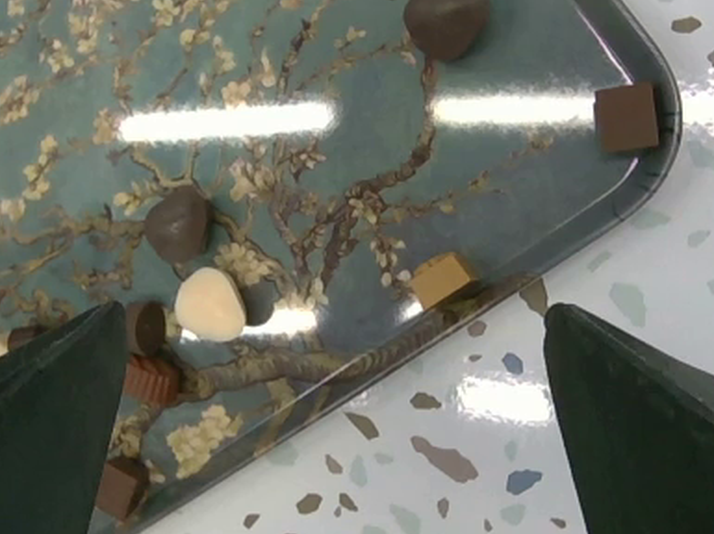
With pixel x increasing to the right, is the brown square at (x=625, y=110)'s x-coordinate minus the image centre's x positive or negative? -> positive
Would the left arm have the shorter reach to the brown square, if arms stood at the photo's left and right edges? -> no
